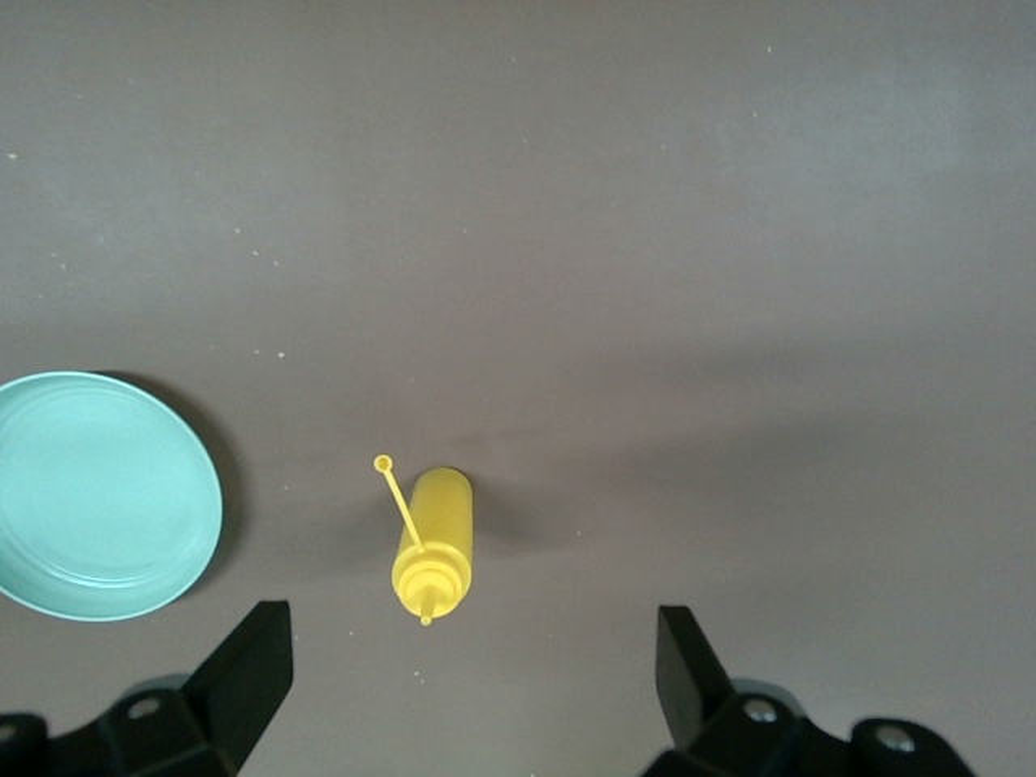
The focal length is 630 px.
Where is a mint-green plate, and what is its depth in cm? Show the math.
Pixel: (109, 484)
Edges: (110, 379), (110, 619)
Apparent span = 619 - 379 = 240 px
Actual span ≈ 19.2 cm
Depth = focal length × actual span / apparent span = 630 × 19.2 / 240 = 50.4 cm
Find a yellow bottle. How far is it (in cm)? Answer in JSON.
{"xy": [433, 559], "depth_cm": 36.7}
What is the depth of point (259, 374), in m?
0.48
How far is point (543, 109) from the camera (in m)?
0.45
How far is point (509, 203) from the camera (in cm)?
46.5
